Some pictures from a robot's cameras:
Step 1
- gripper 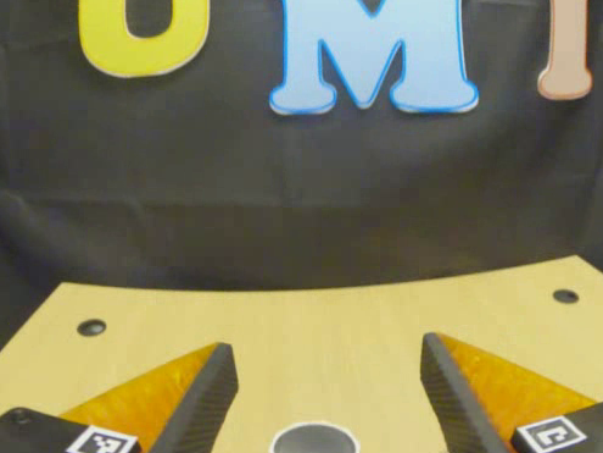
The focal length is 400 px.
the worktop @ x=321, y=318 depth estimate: 24.7 in
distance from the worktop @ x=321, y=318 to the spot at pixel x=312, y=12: 22.8 in
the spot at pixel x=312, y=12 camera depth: 21.6 in
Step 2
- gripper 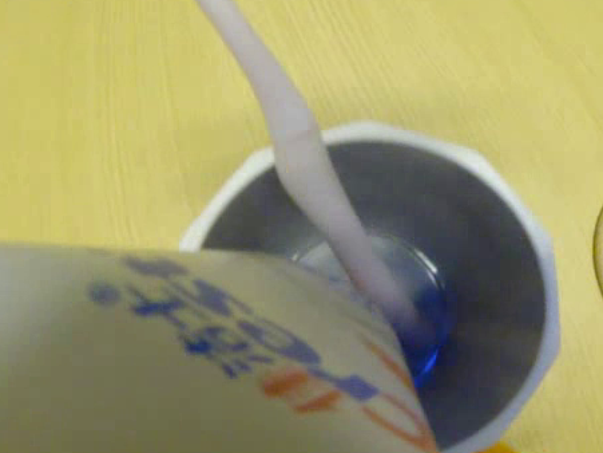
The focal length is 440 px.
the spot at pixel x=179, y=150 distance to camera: 8.8 in
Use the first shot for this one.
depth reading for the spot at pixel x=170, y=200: 27.5 in
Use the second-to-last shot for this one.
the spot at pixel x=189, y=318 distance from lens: 24.2 in
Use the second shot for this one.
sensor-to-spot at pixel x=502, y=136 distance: 7.8 in
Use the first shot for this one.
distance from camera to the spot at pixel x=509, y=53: 21.5 in
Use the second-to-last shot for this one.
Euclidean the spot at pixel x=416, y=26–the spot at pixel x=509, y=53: 7.3 in
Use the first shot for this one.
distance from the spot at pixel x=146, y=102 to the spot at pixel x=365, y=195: 17.3 in
